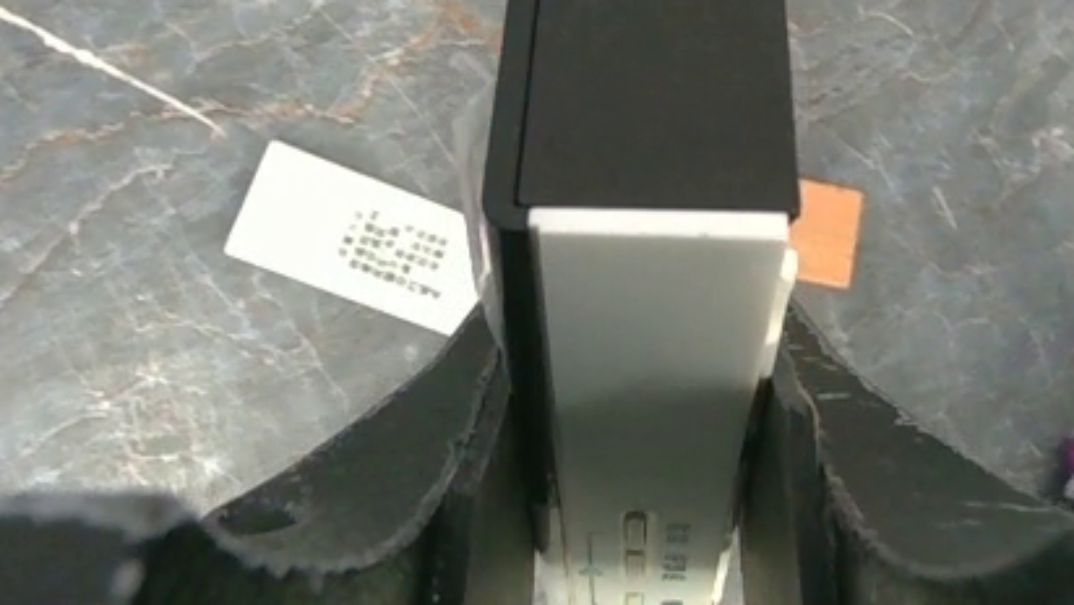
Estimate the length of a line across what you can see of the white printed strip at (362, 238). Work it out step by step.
True span ≈ 2.8 cm
Opposite edges: (341, 296), (384, 184)
Apparent span = sqrt((384 - 341)^2 + (296 - 184)^2) = 120 px
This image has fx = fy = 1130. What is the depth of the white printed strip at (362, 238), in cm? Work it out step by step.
Depth = focal length * true span / apparent span = 1130 * 2.8 / 120 = 26.4 cm
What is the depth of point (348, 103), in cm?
27.5
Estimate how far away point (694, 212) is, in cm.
8.2
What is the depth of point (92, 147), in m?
0.259
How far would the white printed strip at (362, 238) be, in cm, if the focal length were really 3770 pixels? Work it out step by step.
Depth = focal length * true span / apparent span = 3770 * 2.8 / 120 = 88.0 cm
